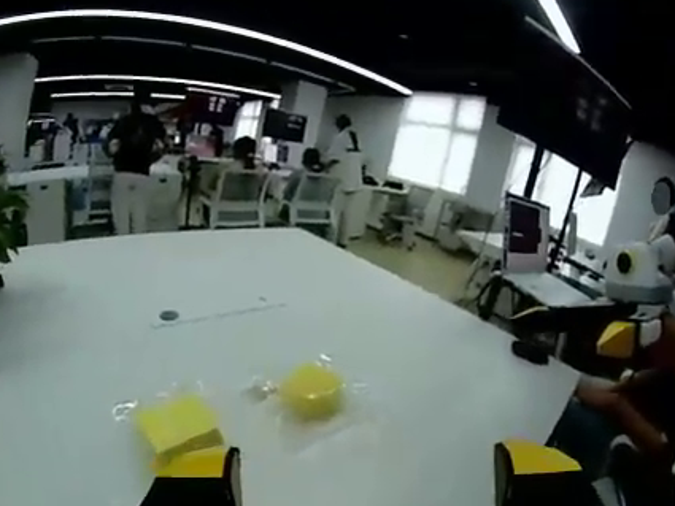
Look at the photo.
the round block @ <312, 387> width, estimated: 8.3 cm.
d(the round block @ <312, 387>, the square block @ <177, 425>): 18.4 cm.
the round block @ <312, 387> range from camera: 42.9 cm.
